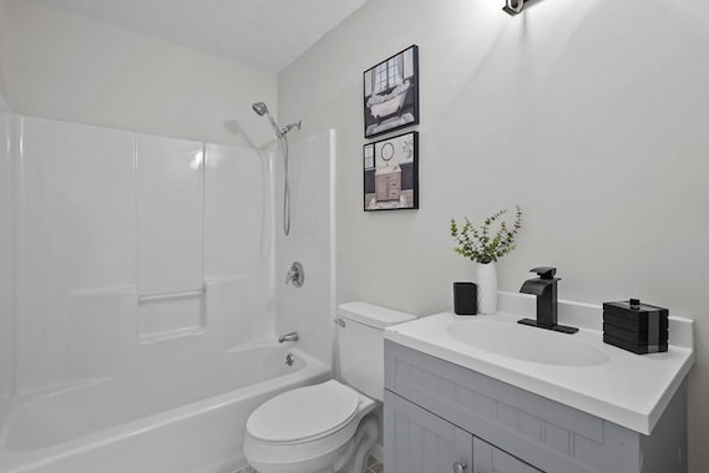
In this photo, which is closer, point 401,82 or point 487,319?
point 487,319

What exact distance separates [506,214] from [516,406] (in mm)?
714

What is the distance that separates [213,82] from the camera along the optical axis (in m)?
2.55

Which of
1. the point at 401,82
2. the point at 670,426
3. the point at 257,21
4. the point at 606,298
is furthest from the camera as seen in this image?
the point at 257,21

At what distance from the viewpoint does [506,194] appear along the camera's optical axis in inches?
52.6

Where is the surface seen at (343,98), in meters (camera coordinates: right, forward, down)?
(-0.07, 2.09, -0.83)

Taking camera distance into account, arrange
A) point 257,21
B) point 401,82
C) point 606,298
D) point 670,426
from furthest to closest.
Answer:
1. point 257,21
2. point 401,82
3. point 606,298
4. point 670,426

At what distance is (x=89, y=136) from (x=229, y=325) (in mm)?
1462

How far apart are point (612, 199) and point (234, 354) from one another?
92.2 inches

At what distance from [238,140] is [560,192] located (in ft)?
7.37

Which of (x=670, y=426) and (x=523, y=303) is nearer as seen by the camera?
(x=670, y=426)

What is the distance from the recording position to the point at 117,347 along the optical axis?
213 centimetres

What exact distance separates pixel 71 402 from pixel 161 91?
193cm

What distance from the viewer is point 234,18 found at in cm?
207

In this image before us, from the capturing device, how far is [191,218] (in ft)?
7.86

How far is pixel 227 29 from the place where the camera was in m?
2.19

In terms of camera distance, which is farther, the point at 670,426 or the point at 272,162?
the point at 272,162

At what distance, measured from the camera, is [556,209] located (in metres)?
1.20

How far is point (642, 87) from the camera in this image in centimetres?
101

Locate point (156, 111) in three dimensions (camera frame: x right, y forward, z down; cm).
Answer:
(-131, 233, -83)

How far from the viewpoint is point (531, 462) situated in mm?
831

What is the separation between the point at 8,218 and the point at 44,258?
0.29m

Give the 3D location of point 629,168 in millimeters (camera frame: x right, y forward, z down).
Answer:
(823, 1039, -204)
